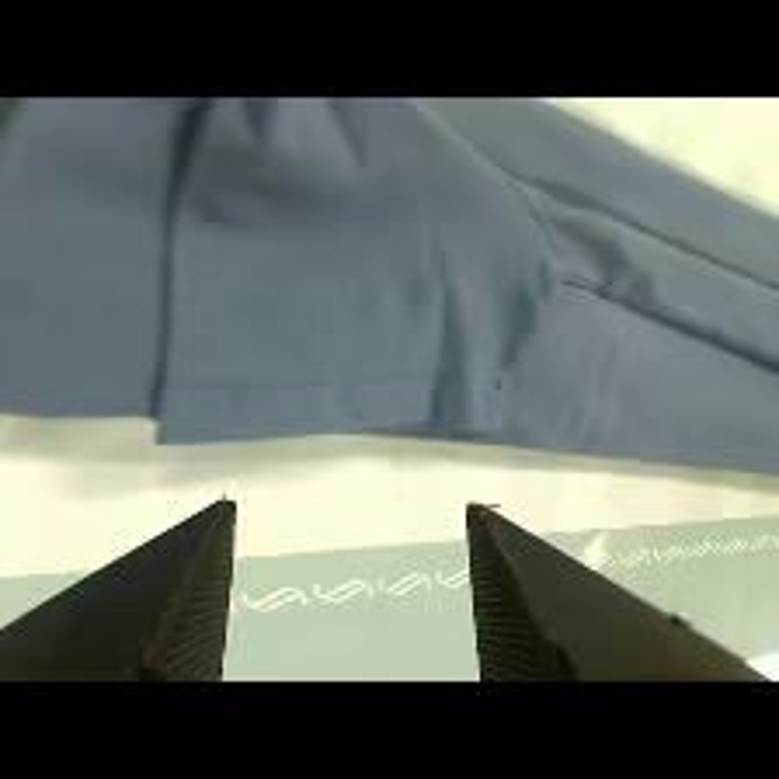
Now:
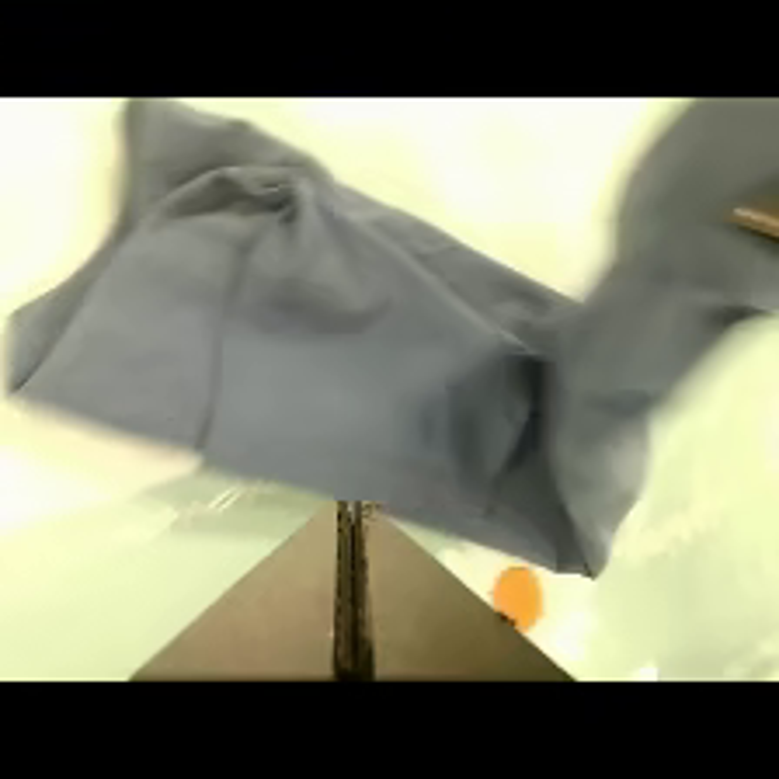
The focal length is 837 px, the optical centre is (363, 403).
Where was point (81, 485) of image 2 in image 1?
[424, 517]
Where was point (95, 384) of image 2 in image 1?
[463, 428]
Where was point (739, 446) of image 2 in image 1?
out of view
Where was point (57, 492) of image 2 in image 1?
[406, 517]
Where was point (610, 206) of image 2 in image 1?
out of view
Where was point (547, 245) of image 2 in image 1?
out of view
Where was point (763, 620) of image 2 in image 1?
out of view
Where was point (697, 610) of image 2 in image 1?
out of view
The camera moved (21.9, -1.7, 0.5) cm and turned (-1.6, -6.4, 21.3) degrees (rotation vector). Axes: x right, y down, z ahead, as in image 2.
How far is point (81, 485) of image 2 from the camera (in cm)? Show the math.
Match in image 1: (424, 517)
Lens distortion: small
Without the rotation = (424, 517) rotated by (1.6, 6.4, -21.3) degrees = (550, 448)
Parallax in x = 550 − 81 = 469 px
Pixels from centre = 550 − 363 = 187 px
Depth = (focal length × move right − pixels from centre × move ahead) ÷ parallax = (837 × 21.9 − 187 × 0.5) ÷ 469 = (18330.3 − 93.5) ÷ 469 = 18236.8 ÷ 469 = 38.9 cm
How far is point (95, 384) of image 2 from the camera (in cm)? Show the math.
Match in image 1: (463, 428)
Lens distortion: small
Without the rotation = (463, 428) rotated by (1.6, 6.4, -21.3) degrees = (555, 349)
Parallax in x = 555 − 95 = 460 px
Pixels from centre = 555 − 363 = 192 px
Depth = (focal length × move right − pixels from centre × move ahead) ÷ parallax = (837 × 21.9 − 192 × 0.5) ÷ 460 = (18330.3 − 96) ÷ 460 = 18234.3 ÷ 460 = 39.6 cm
